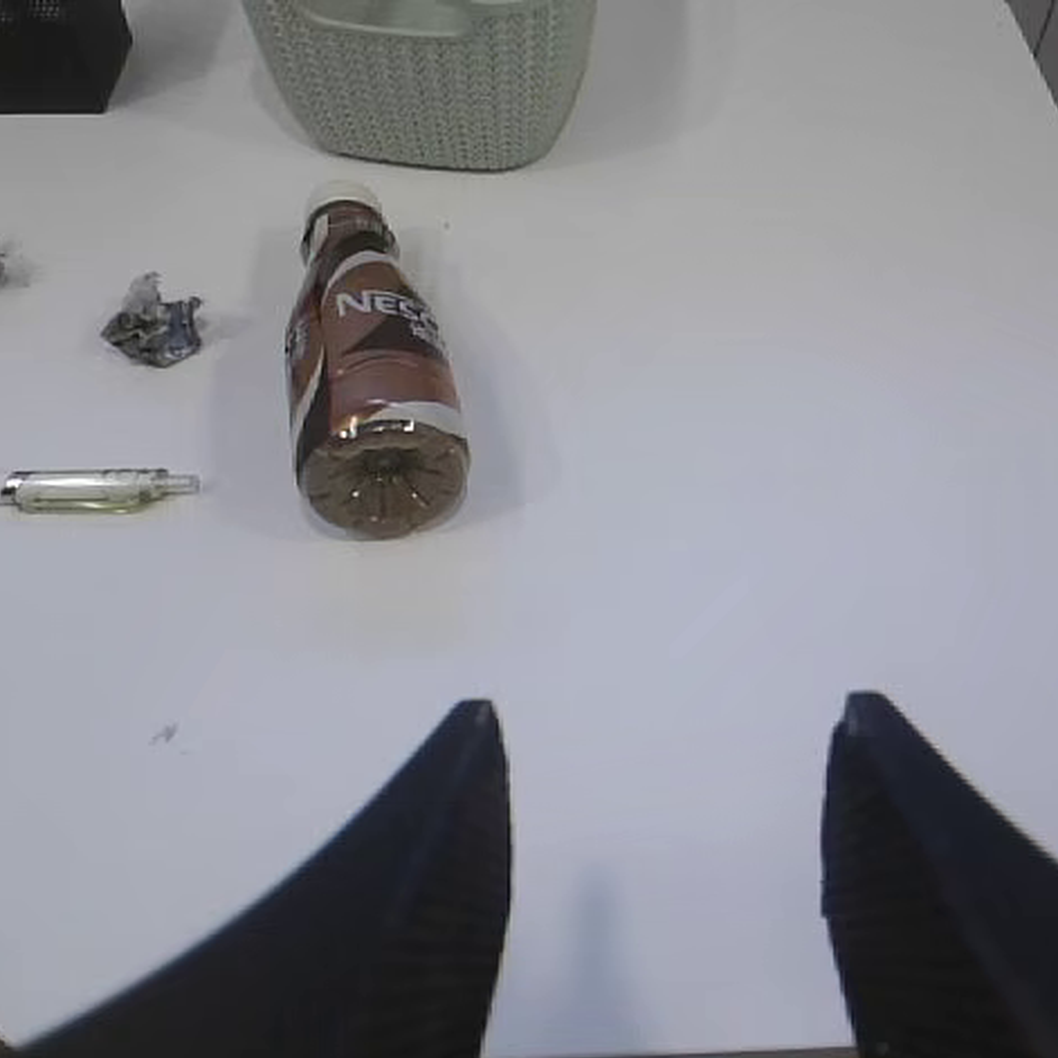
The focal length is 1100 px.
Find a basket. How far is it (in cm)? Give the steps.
Location: (436, 84)
Edges: (279, 85), (578, 85)
Apparent span = 578 - 279 = 299 px
True span ≈ 13.6 cm
Distance from the camera = focal length × true span / apparent span = 1100 × 13.6 / 299 = 50.0 cm
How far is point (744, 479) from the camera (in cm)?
42.7
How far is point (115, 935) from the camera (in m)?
0.311
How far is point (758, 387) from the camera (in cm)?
45.9
